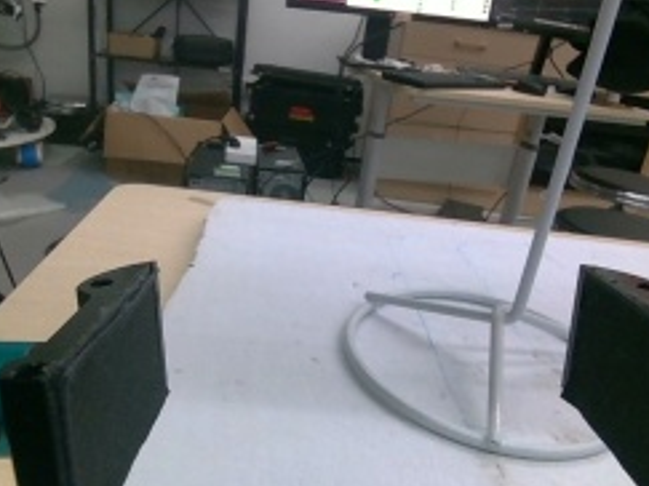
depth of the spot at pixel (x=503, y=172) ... 216.6 cm.
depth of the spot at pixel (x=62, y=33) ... 295.9 cm.
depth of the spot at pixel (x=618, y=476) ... 22.0 cm.
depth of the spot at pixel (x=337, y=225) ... 44.8 cm.
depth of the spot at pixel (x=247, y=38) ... 316.6 cm.
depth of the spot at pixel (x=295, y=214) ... 45.7 cm.
